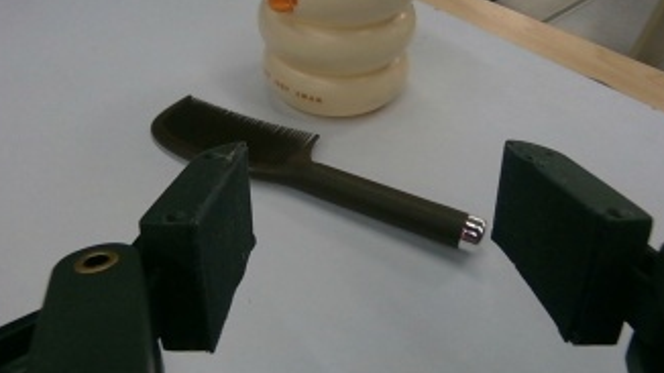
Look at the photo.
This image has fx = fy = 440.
Question: Can you estimate how wide the handle near x=396, y=208 actually is in millimetres?
Answer: 17mm

Question: Actual length of the handle near x=396, y=208, please. Report lengths in millimetres.
Answer: 110mm

Question: The handle near x=396, y=208 is how far from the comb near x=196, y=127 in millimetres?
Answer: 140mm

